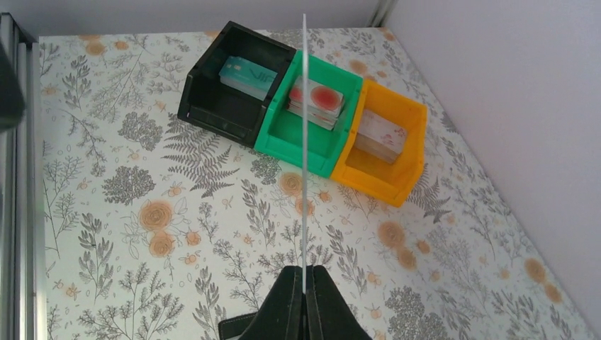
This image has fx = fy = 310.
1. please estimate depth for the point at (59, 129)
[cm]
42.0cm.
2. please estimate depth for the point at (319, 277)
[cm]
8.0cm.
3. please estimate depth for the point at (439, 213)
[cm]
51.5cm.
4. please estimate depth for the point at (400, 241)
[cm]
47.0cm.
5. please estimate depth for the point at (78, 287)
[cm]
33.9cm.
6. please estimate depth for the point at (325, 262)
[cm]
42.5cm.
